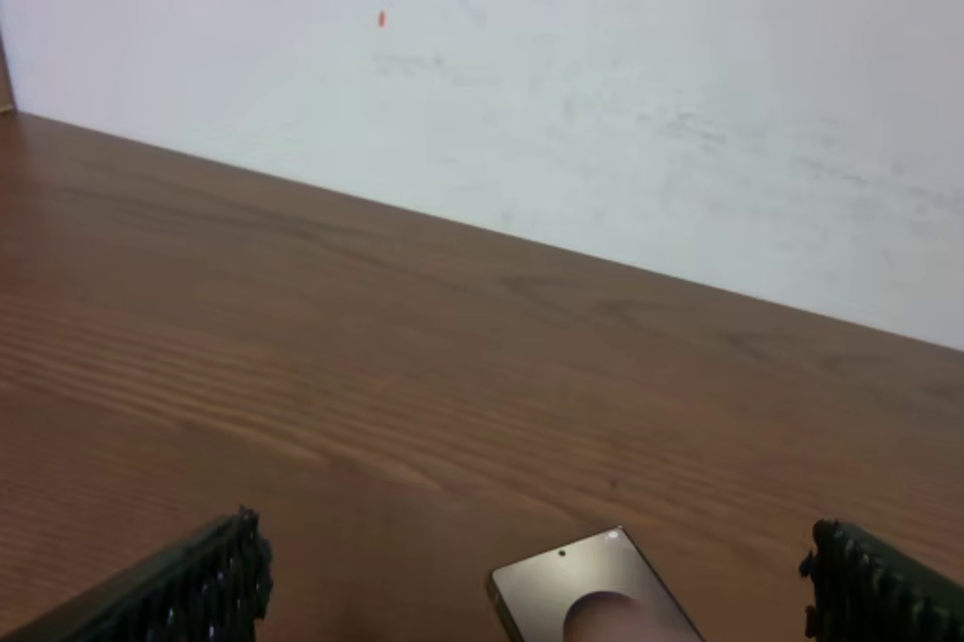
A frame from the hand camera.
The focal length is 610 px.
Forward distance along the gripper's axis, fingertips to the phone at pixel <594, 620>?
approx. 4.4 in
Is the phone at pixel <594, 620> sitting left or right of the fingertips?
right
Camera frame question: should the TCP go up or down to point at the phone at pixel <594, 620>?
down
